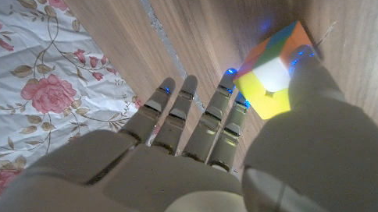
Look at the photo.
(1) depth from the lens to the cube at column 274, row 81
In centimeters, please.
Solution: The cube at column 274, row 81 sits about 12.6 centimetres away.
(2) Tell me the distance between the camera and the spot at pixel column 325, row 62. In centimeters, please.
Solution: I'd estimate 15.0 centimetres.
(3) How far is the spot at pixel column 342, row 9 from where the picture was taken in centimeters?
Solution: Somewhere near 12.1 centimetres.
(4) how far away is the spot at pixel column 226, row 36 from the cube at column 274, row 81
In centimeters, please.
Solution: Somewhere around 9.5 centimetres.
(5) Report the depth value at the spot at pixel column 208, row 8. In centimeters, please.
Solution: Roughly 19.1 centimetres from the viewpoint.
